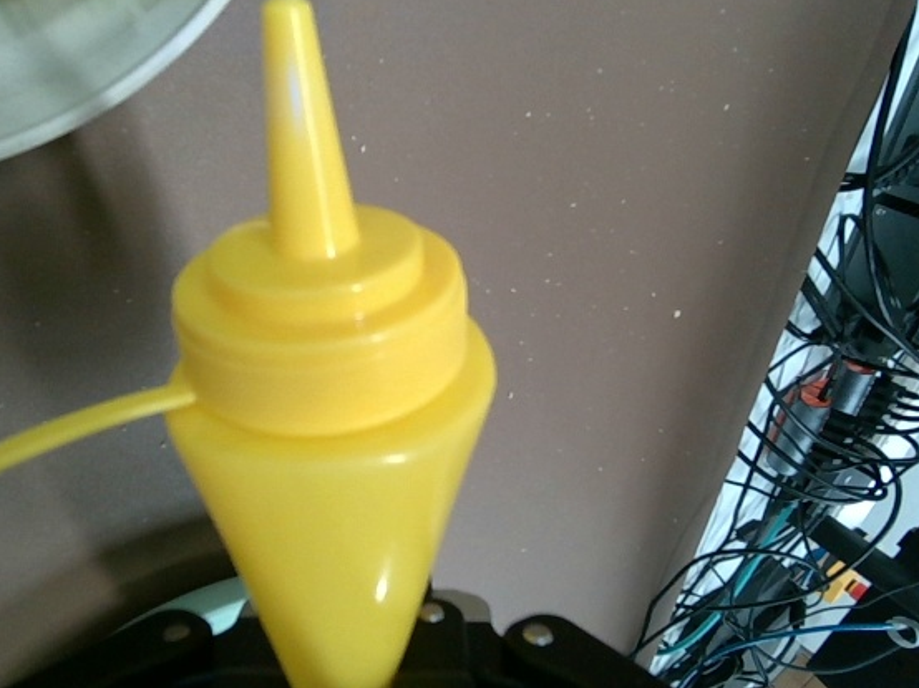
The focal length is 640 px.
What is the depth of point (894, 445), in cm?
68.3
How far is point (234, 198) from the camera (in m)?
0.187
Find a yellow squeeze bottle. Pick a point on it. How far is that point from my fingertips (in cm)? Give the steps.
Where the fingertips would meet: pixel (379, 566), depth ~ 16.4 cm
Yellow squeeze bottle: pixel (339, 367), depth ~ 6.7 cm
Ahead = object depth - fingertip depth = 6.7 - 16.4 = -9.7 cm
Right of the fingertips ~ 0.2 cm
Down from the fingertips ~ -5.6 cm
Distance = sqrt(ahead**2 + right**2 + down**2) = sqrt((-9.7)**2 + 0.2**2 + (-5.6)**2) = 11.2 cm
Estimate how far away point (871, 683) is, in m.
0.843
